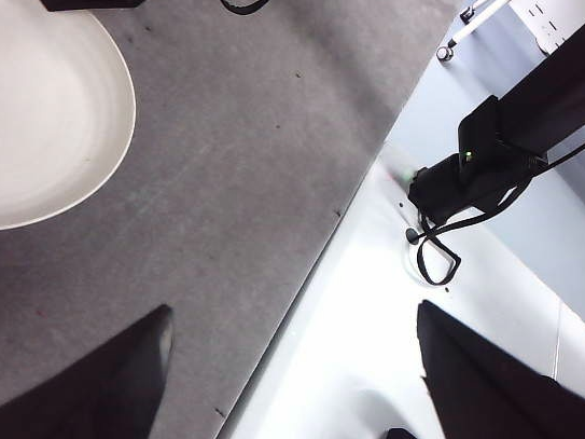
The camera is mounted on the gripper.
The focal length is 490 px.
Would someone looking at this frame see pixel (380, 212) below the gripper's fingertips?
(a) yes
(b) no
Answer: (b)
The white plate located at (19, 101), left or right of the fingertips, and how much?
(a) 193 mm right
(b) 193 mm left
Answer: (b)
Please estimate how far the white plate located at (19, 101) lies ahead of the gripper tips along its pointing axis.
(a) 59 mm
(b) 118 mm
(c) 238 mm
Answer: (c)
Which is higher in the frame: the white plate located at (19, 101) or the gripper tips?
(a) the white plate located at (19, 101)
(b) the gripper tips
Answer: (a)
